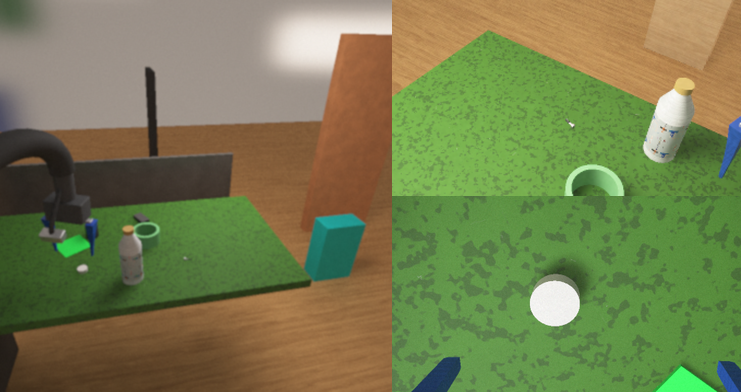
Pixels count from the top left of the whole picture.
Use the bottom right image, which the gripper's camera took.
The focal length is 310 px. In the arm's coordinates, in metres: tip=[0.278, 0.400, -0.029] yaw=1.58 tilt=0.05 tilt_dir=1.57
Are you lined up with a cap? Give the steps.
Cap: pixel (555, 300)
Spot straight below the gripper: (585, 297)
Error right in the picture ≈ -0.017 m
Error up in the picture ≈ 0.004 m
Picture right, in the arm's axes = (cos(yaw), sin(yaw)) = (cos(1.58), sin(1.58)) = (-0.009, 1.000)
Picture up, in the arm's axes = (-sin(yaw), cos(yaw)) = (-1.000, -0.009)
Move = error right * picture right + error up * picture up = -0.017 * (-0.009, 1.000) + 0.004 * (-1.000, -0.009) = (-0.004, -0.017) m
New position = tip + move = (0.278, 0.400) + (-0.004, -0.017) = (0.274, 0.383) m
Length of the move = sqrt((-0.004)^2 + (-0.017)^2) = 0.017 m
Lined up (within 0.02 m)? 0.017 < 0.02, so yes
